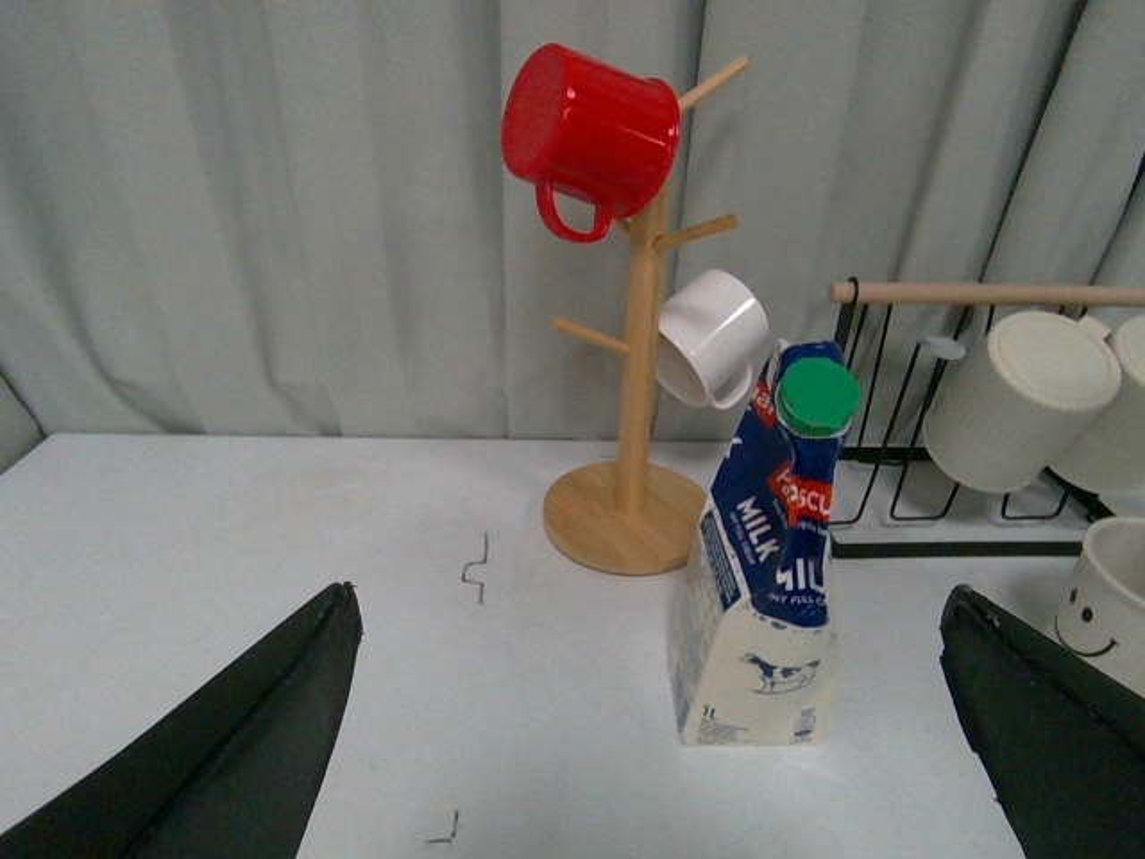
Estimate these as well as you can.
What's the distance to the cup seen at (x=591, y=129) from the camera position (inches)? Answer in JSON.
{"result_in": 13.9}
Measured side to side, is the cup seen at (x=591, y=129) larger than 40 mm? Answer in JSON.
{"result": true}
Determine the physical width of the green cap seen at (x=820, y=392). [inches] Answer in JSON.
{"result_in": 1.2}
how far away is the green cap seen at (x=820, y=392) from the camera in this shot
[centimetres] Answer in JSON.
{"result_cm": 28.2}
